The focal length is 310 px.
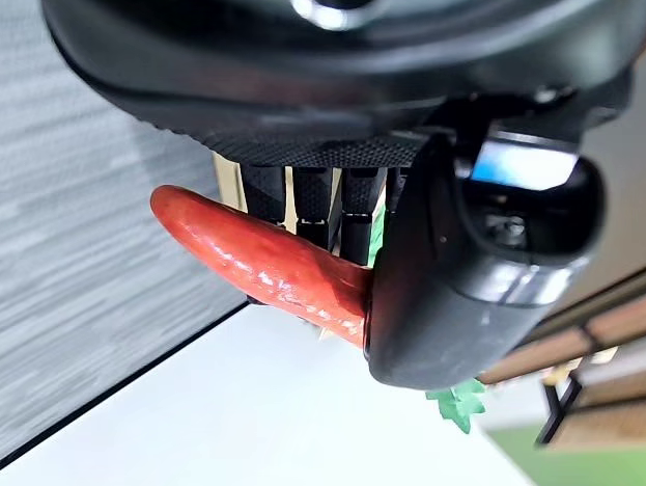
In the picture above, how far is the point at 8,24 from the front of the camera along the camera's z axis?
0.577m

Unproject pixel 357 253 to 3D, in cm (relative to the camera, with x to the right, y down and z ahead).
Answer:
(1.8, 0.6, 16.2)

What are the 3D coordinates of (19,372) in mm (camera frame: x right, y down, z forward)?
(-1084, 463, 1150)

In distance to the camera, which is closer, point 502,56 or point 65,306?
point 502,56

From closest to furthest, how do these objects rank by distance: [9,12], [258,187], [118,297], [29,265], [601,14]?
[601,14] → [258,187] → [9,12] → [29,265] → [118,297]

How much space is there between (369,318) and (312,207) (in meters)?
0.061

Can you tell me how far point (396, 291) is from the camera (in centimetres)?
7.5

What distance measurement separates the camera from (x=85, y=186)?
0.872 metres

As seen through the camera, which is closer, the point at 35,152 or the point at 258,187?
the point at 258,187

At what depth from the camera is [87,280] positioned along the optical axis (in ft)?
3.570

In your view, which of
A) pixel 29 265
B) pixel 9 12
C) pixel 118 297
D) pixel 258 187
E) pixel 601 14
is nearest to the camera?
pixel 601 14

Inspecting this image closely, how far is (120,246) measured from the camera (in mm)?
1084

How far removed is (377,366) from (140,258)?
1281 millimetres

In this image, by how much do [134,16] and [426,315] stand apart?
68mm

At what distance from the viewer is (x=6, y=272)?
0.879m

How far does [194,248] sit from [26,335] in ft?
4.453

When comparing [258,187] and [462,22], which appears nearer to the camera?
[462,22]

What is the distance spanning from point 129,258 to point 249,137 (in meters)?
1.259

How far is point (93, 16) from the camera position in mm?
45

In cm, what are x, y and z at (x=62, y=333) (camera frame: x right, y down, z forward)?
(-93.7, 33.0, 117.2)

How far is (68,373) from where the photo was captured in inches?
53.49

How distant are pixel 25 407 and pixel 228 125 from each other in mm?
1852

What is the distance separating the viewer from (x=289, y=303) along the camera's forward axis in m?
0.121
